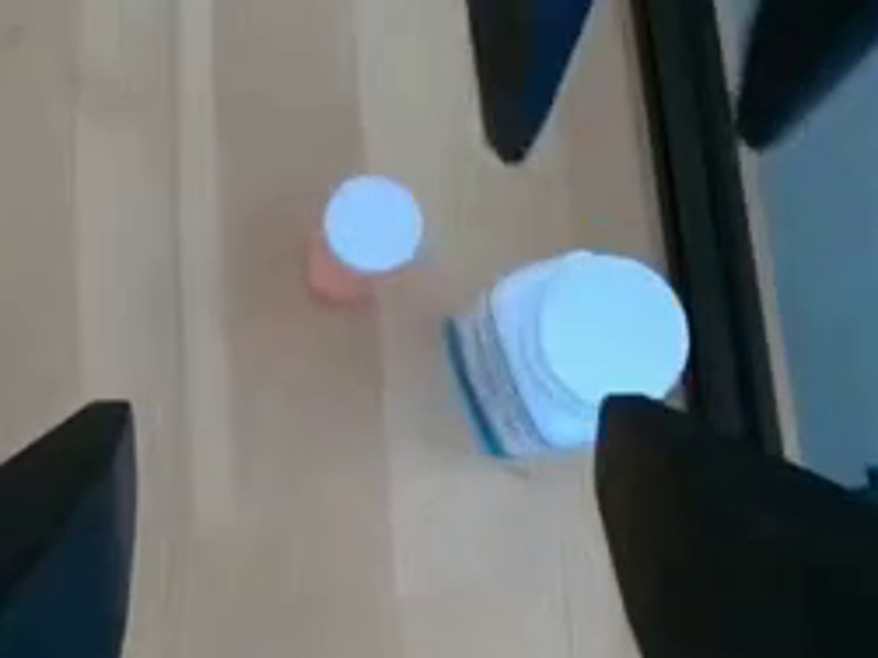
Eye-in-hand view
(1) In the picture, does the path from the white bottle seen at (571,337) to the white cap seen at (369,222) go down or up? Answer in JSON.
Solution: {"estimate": "up"}
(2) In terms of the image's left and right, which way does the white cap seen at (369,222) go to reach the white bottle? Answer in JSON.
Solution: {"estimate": "right"}
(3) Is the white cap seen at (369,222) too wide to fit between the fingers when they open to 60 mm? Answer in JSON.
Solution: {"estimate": false}
